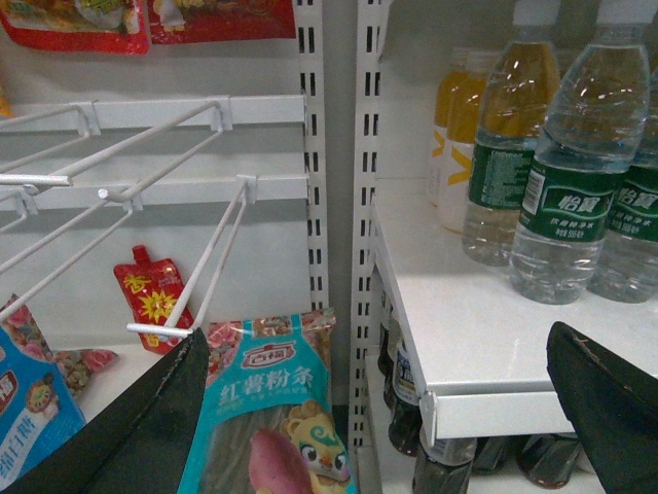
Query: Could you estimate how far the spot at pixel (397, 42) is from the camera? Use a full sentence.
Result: The spot at pixel (397, 42) is at a depth of 47.4 centimeters.
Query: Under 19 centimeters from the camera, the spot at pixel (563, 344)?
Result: yes
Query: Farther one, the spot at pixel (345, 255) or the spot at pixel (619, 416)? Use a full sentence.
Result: Measured from the camera, the farther of the spot at pixel (345, 255) and the spot at pixel (619, 416) is the spot at pixel (345, 255).
